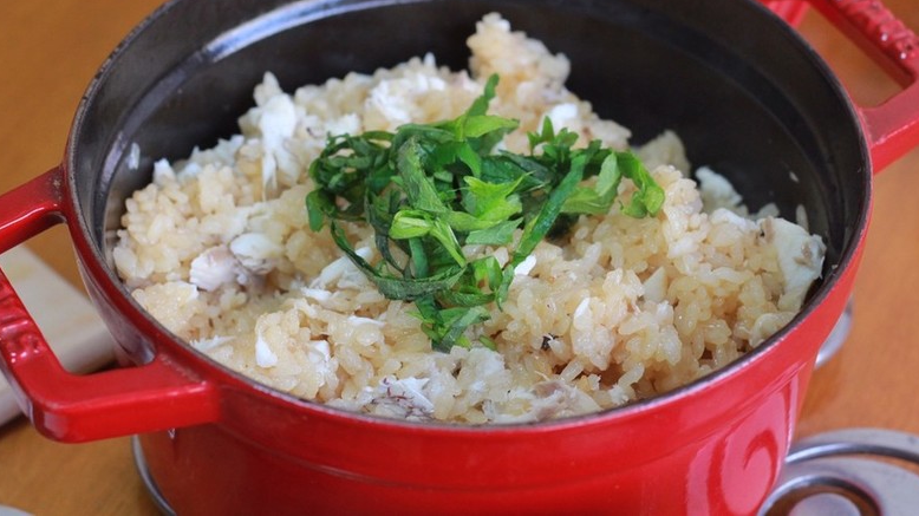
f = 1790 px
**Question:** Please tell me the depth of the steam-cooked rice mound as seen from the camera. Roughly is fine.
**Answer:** 17 in

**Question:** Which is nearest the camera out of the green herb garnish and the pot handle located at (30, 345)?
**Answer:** the pot handle

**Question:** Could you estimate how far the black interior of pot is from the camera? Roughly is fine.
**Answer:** 21 in

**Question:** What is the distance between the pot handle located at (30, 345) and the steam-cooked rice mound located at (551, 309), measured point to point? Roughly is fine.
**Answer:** 5 in

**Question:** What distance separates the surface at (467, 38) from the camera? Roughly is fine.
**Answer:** 21 in

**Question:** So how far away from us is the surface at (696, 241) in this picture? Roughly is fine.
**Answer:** 18 in

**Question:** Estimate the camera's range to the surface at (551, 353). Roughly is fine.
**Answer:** 17 in

